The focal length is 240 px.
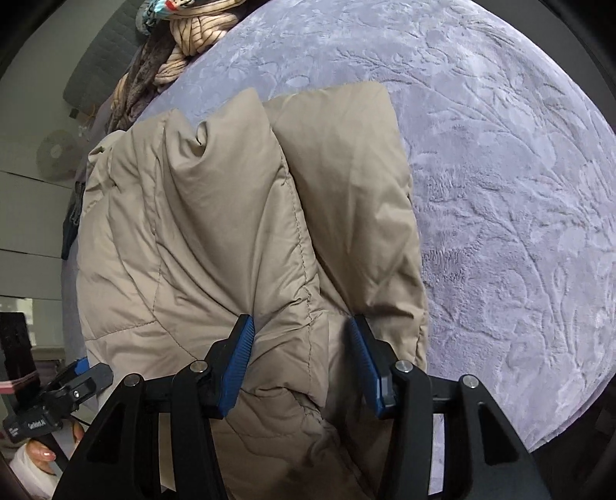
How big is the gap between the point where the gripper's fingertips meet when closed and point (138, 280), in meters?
0.120

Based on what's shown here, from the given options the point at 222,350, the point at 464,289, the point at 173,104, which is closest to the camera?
the point at 222,350

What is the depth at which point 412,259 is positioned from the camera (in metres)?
0.100

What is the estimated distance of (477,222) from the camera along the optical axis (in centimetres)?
11.2

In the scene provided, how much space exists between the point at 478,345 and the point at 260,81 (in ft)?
1.106

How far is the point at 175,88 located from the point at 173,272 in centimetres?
50.3

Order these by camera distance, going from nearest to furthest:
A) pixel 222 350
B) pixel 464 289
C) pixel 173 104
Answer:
pixel 222 350 < pixel 464 289 < pixel 173 104

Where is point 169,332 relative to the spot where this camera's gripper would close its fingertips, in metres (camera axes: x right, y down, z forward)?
(-0.089, 0.010, 0.006)

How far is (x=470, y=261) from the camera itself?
112 mm

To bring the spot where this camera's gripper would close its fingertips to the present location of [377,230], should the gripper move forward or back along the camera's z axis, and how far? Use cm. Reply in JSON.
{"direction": "back", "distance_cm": 2.7}

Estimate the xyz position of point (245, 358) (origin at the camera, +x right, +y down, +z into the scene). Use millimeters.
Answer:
(-25, 43, 100)

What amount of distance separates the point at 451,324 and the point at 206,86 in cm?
44.8

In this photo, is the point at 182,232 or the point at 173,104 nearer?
the point at 182,232

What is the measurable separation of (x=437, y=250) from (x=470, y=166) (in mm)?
64

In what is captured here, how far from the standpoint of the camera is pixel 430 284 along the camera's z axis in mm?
122

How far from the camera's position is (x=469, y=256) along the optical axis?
113 mm

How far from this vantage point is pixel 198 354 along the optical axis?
13.2 cm

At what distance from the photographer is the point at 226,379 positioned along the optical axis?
74mm

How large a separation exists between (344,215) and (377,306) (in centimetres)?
4.6

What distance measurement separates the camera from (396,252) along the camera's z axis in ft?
0.333

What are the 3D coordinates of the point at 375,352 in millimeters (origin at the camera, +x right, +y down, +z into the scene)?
(30, 35, 86)

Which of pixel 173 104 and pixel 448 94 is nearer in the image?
pixel 448 94

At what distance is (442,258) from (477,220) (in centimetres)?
3.4

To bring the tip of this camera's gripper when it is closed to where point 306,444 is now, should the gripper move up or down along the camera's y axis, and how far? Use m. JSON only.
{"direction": "down", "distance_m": 0.065}

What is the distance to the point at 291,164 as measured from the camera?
0.123 metres

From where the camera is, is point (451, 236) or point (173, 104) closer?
point (451, 236)

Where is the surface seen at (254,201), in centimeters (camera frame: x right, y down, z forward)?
(-2.4, -3.1, 11.6)
